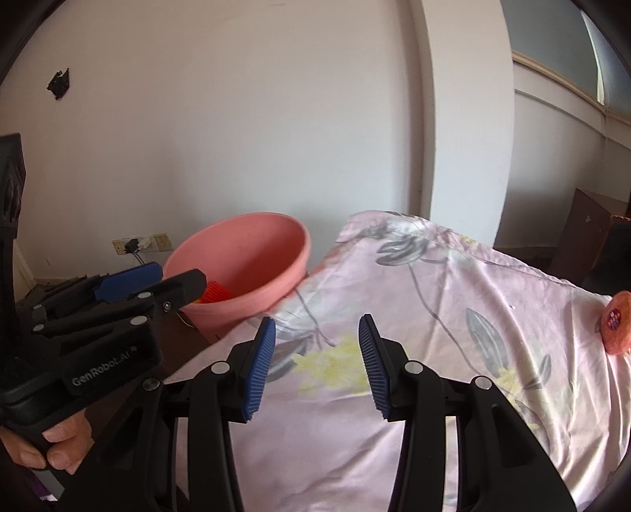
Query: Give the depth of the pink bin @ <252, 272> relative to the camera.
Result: 46.1cm
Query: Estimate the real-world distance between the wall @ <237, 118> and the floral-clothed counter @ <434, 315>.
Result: 73.6cm
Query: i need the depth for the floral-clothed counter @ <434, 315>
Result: 24.1cm
